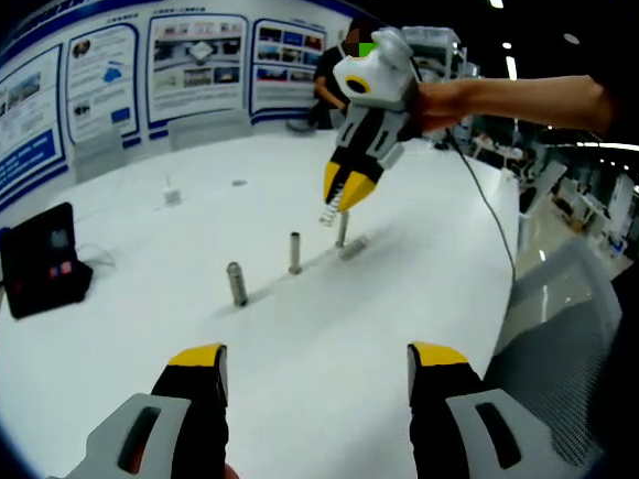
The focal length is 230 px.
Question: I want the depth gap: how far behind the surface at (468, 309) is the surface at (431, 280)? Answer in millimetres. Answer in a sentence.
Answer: My estimate is 46 mm.

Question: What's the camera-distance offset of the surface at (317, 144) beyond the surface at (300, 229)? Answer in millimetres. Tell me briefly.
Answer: Approximately 580 mm.

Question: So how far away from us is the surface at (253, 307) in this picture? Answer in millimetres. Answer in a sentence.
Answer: It's 247 mm away.

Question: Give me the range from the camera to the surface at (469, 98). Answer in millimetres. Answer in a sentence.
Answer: The depth is 197 mm.

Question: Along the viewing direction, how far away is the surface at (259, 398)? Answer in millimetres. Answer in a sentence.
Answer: The camera is 163 mm from the surface at (259, 398).

